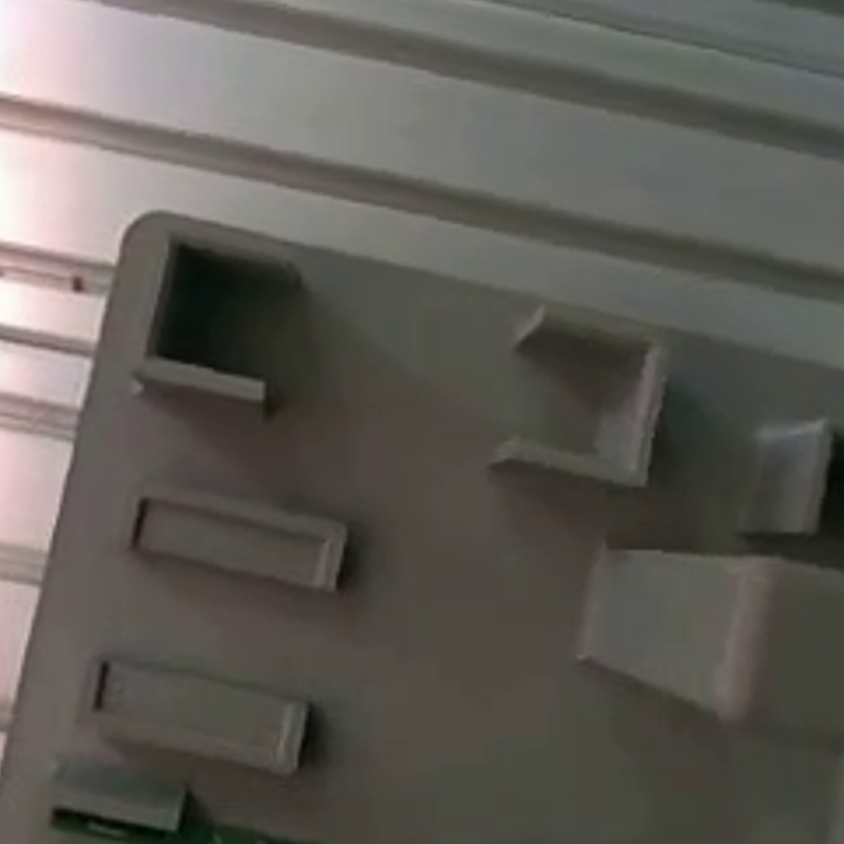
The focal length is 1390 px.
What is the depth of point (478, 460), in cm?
36.7
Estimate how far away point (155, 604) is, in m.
0.36
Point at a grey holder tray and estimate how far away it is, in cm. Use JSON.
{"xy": [471, 604], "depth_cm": 36.6}
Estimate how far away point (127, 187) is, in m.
0.38
